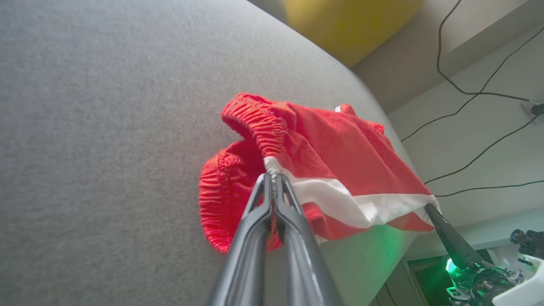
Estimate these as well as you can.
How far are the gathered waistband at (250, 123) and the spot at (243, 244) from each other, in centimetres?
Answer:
7.1 centimetres
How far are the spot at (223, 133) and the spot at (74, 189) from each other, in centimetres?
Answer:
9.4 centimetres
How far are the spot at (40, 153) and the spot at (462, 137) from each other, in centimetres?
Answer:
106.3 centimetres
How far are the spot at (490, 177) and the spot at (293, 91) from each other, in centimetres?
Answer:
89.2 centimetres
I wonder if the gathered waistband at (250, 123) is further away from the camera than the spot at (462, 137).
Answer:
Nope
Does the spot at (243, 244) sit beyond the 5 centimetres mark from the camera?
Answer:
Yep
